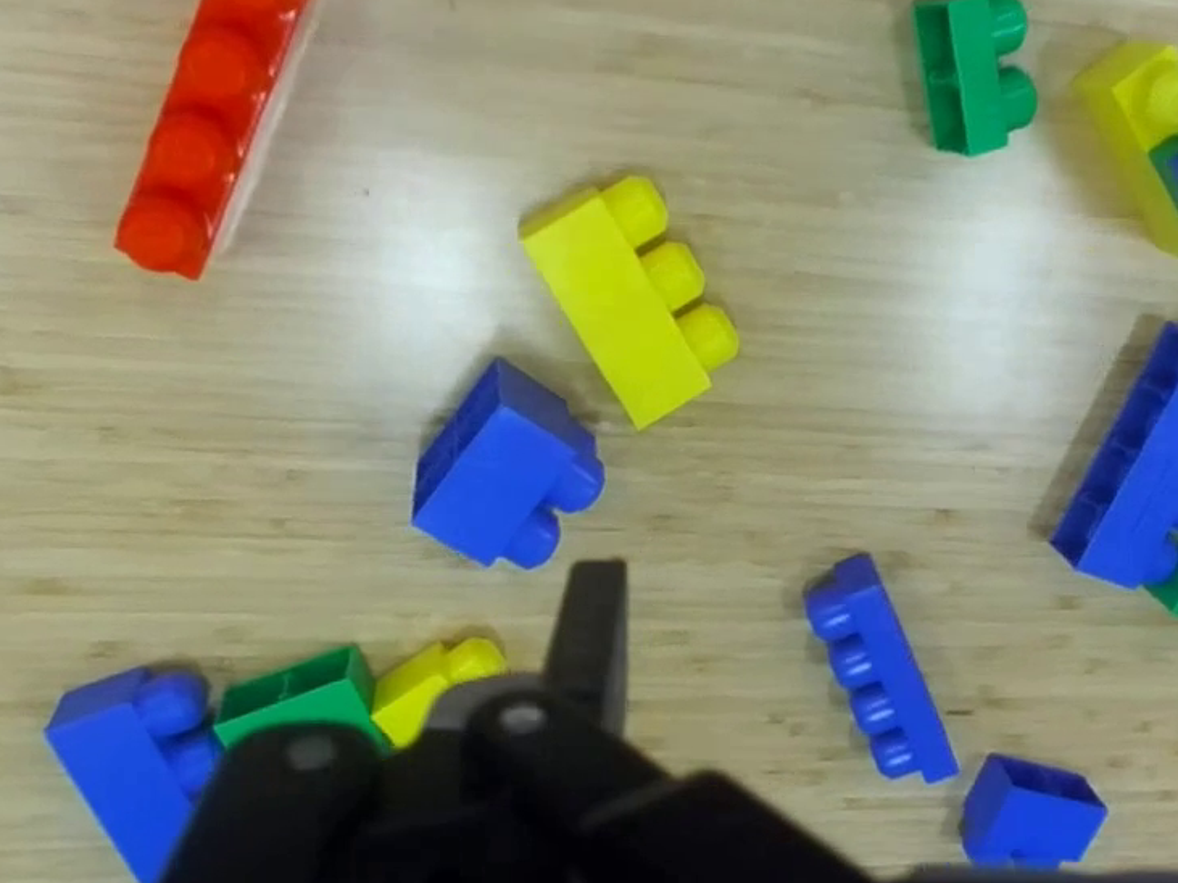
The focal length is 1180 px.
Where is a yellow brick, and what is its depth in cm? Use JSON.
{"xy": [624, 290], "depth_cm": 48.4}
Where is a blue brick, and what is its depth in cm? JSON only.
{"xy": [1033, 806], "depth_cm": 63.9}
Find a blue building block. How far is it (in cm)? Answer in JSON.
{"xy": [853, 621], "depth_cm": 56.9}
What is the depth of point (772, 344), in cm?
53.7
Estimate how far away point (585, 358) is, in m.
0.523
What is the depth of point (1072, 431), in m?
0.585
